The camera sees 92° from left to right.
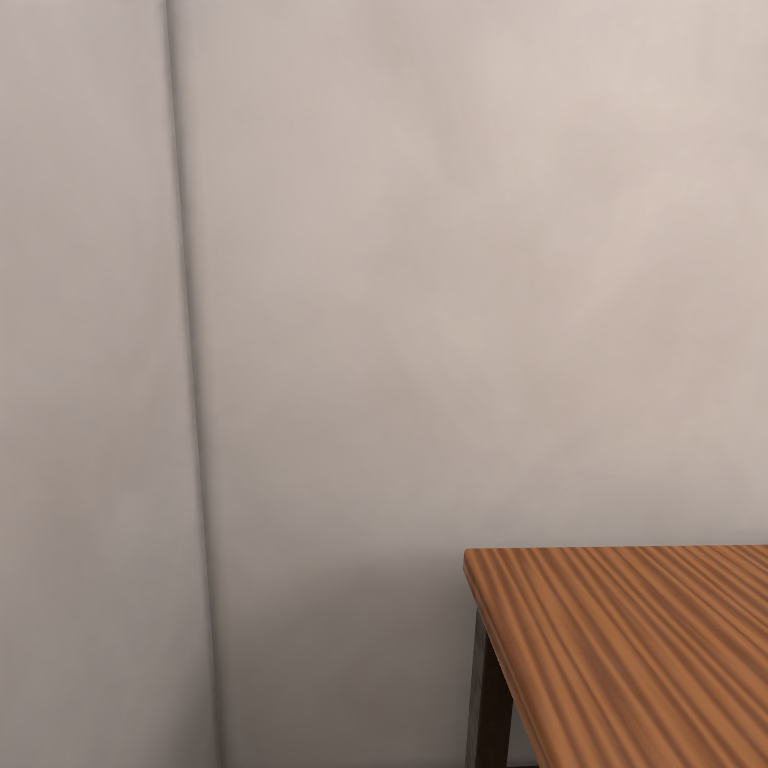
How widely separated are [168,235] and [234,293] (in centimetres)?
13.6

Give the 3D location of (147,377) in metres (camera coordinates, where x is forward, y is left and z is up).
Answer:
(0.571, 0.364, 0.010)

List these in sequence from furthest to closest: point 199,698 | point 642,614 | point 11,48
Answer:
point 199,698 → point 642,614 → point 11,48

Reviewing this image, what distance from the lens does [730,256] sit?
2.418 ft

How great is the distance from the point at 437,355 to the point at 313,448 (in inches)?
12.46

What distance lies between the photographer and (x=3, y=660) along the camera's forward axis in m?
0.35

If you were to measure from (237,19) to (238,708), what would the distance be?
1397mm

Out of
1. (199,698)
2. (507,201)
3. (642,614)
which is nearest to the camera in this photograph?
(642,614)

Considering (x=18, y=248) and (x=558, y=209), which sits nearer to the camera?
(x=18, y=248)

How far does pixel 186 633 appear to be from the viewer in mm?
709

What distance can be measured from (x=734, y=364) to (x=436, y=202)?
0.71m

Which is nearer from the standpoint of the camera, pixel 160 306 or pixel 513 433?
pixel 160 306

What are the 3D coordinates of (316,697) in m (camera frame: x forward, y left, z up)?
(0.876, 0.159, -0.740)

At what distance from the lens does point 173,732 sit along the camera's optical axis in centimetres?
66.4

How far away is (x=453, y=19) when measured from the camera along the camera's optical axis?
2.090ft

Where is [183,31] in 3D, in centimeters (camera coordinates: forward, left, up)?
(61.9, 33.5, 58.9)

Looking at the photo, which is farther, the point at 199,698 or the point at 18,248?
the point at 199,698

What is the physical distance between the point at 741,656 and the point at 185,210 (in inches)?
40.55

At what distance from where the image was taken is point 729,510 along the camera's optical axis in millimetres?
843

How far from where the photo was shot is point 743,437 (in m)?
0.81

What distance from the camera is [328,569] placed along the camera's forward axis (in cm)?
81.6

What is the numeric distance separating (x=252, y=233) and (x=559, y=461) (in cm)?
77.1

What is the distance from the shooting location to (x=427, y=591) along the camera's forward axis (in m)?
0.84
